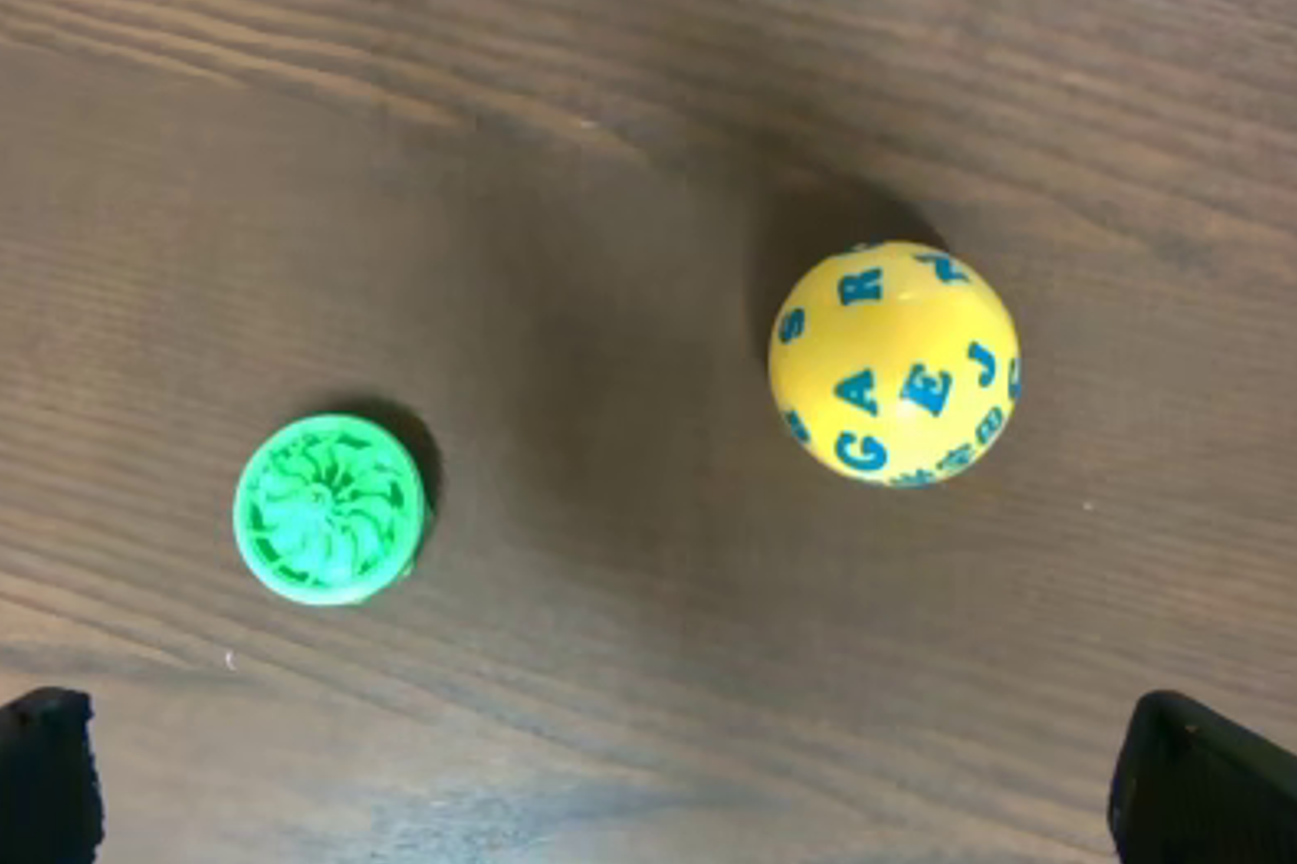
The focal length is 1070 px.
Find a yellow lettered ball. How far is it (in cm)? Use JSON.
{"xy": [891, 333], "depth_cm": 26.1}
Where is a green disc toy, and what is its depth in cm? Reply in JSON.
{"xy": [329, 507], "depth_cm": 28.9}
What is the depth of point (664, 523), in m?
0.312
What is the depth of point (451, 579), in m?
0.308
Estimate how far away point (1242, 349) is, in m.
0.325
